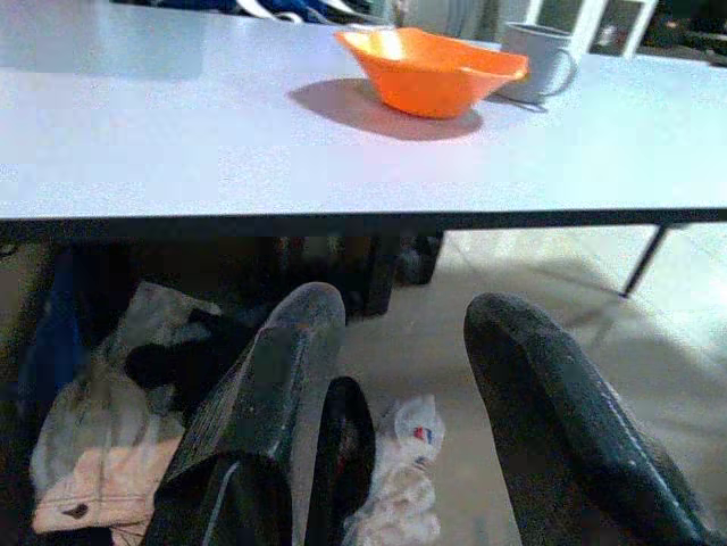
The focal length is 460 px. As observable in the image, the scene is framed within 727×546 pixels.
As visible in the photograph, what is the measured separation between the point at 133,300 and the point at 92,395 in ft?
0.647

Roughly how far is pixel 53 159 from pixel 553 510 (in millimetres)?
318

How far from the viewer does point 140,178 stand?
27.4 cm

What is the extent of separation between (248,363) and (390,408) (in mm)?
1023

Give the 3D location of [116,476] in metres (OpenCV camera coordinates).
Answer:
(-0.325, 0.262, 0.603)

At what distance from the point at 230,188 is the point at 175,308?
610 mm

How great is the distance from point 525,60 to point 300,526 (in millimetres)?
512

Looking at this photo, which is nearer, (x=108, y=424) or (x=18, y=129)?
(x=18, y=129)

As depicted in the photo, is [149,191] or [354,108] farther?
[354,108]

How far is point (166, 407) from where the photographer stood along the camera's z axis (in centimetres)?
67.7

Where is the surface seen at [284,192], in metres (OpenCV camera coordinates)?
(-0.051, -0.050, 0.288)

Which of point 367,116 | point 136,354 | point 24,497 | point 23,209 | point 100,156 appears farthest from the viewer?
point 136,354

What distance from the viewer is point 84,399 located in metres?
0.652

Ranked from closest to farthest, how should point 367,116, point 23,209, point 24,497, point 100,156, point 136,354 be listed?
1. point 23,209
2. point 100,156
3. point 367,116
4. point 24,497
5. point 136,354

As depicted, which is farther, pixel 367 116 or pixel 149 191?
pixel 367 116

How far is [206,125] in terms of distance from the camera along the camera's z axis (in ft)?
1.161

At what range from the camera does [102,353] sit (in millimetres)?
733

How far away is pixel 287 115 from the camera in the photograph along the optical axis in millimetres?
397

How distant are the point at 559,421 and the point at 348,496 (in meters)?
0.802

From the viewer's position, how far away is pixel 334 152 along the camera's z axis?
34.9 centimetres

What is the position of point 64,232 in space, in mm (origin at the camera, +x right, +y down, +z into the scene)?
(-160, -22, 246)

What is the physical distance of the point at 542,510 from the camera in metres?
0.068

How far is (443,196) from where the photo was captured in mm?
320
